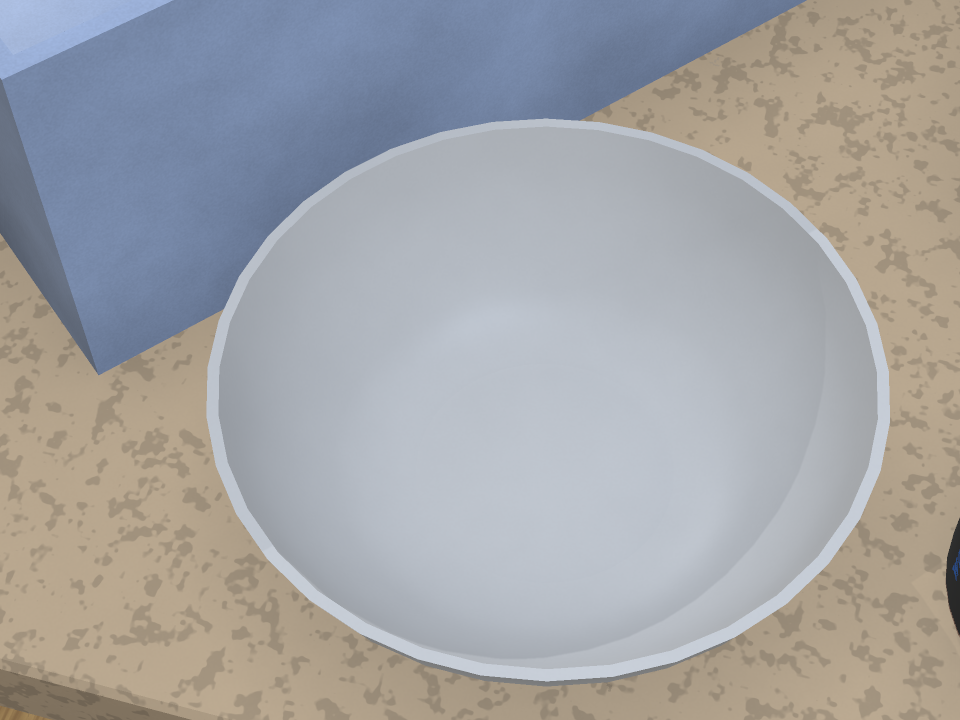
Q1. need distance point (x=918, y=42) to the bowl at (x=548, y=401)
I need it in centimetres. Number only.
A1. 18.9

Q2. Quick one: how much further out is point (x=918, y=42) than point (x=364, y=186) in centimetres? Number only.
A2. 9.4

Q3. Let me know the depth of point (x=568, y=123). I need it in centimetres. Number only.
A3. 50.8

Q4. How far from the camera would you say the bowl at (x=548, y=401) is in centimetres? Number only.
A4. 51.0

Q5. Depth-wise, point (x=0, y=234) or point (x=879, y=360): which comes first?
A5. point (x=879, y=360)

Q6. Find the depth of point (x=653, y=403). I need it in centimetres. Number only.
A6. 50.9

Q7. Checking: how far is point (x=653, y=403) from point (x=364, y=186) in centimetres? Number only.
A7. 10.0

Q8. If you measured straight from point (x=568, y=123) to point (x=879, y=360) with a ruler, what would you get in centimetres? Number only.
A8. 11.2

